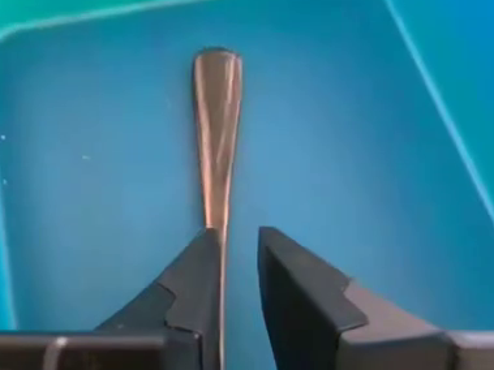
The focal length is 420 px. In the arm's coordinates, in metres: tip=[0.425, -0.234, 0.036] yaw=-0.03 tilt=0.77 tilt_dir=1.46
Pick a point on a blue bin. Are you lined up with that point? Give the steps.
Blue bin: pixel (116, 181)
Where the gripper would land if lowered straight down: (228, 265)
Offset right in the picture ≈ -0.038 m
Offset up in the picture ≈ 0.028 m
Picture right, in the arm's axes = (cos(yaw), sin(yaw)) = (cos(-0.03), sin(-0.03)) = (1.000, -0.030)
Picture up, in the arm's axes = (-sin(yaw), cos(yaw)) = (0.030, 1.000)
Move = offset right × picture right + offset up × picture up = -0.038 × (1.000, -0.030) + 0.028 × (0.030, 1.000) = (-0.037, 0.029) m
New position = tip + move = (0.425, -0.234) + (-0.037, 0.029) = (0.388, -0.205) m
Distance to move = √((-0.037)² + 0.029²) = 0.047 m
Lined up (within 0.02 m)? 0.047 ≥ 0.02, so no
